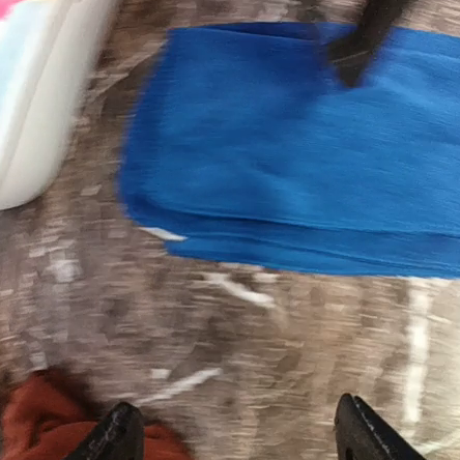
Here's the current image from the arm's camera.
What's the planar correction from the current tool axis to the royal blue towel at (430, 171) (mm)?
right by 107 mm, up by 46 mm
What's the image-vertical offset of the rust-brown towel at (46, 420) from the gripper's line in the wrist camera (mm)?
down by 145 mm
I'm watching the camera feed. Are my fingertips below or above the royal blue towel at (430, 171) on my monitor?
below
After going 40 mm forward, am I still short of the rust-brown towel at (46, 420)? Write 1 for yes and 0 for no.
1
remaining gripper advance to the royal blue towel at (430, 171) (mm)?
111 mm
